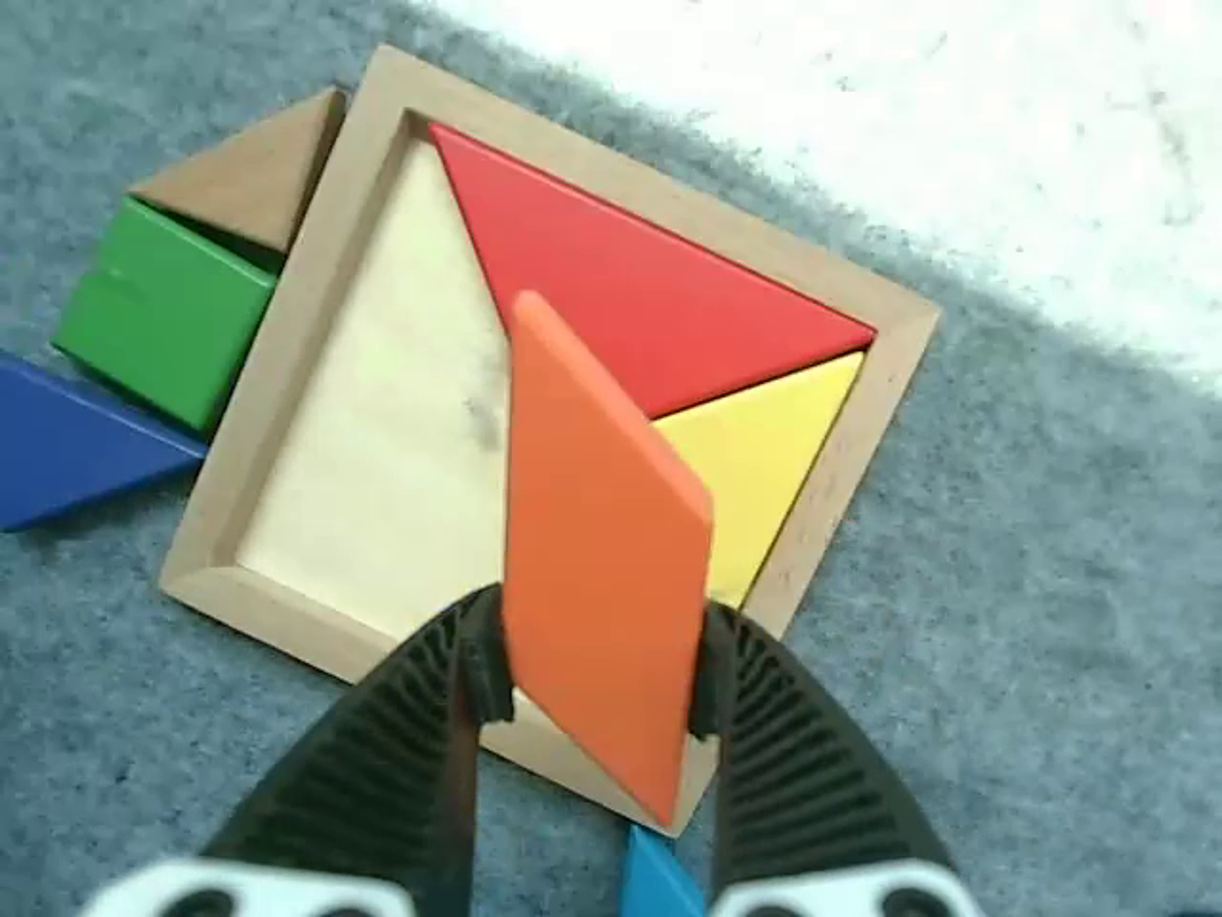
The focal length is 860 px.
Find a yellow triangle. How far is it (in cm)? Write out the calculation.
Position in the image: (753, 440)
Edges: (667, 416), (800, 483)
Apparent size = sqrt((800 - 667)^2 + (483 - 416)^2) = 149 px
Actual size: about 2.9 cm
Distance = focal length * actual size / apparent size = 860 * 2.9 / 149 = 16.7 cm
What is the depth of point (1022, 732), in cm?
17.5
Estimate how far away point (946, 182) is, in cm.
16.7
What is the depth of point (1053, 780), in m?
0.176
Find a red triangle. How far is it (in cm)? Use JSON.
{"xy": [684, 325], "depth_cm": 16.3}
